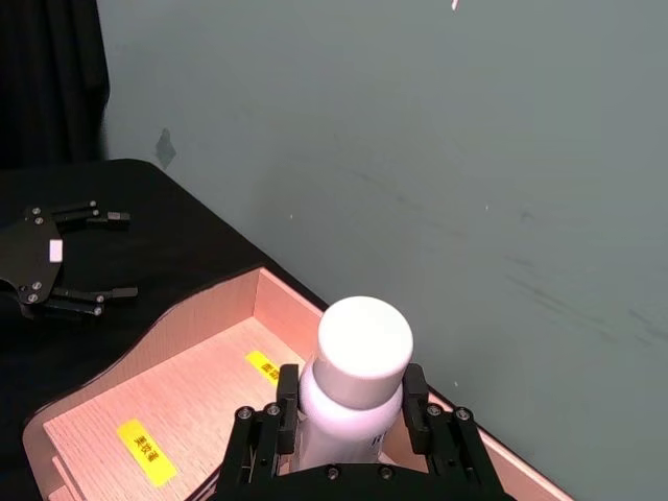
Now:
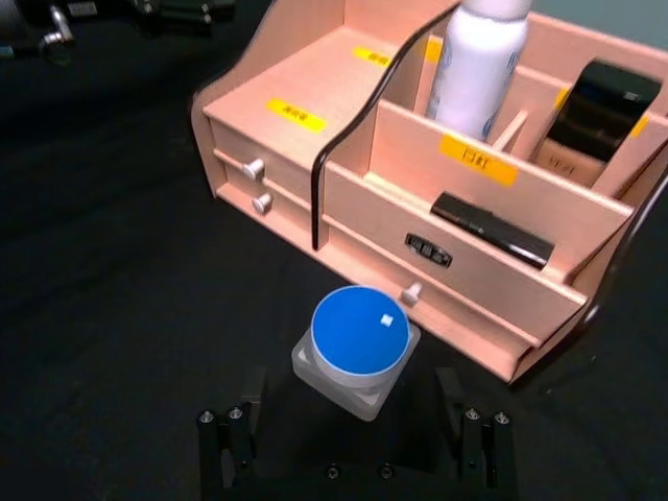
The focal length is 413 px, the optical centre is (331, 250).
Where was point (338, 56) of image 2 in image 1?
[231, 361]
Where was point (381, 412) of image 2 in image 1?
out of view
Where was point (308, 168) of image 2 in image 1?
out of view
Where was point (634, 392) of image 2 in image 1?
out of view
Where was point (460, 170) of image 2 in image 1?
out of view
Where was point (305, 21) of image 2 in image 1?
[203, 322]
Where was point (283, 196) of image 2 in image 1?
out of view
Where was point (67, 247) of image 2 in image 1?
out of view
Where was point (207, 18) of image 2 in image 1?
[97, 310]
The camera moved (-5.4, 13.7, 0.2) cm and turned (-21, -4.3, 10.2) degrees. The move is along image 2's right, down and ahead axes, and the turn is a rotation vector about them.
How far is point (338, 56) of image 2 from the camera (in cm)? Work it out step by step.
In image 1: (231, 361)
Lens distortion: small
With the camera's turn undone = (231, 361) rotated by (21, 4.3, -10.2) degrees = (273, 220)
Parallax in y = 220 - 56 = 164 px
Pixels from centre = 220 - 250 = -30 px
Depth = (focal length × move down - pixels from centre × move ahead) / parallax = (413 × 13.7 - (-30) × 0.2) / 164 = (5658.1 - (-6)) / 164 = 5664.1 / 164 = 34.5 cm
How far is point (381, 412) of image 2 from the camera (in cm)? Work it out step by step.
In image 1: out of view, so can't triangulate
Depth by eye ≈ 24.9 cm
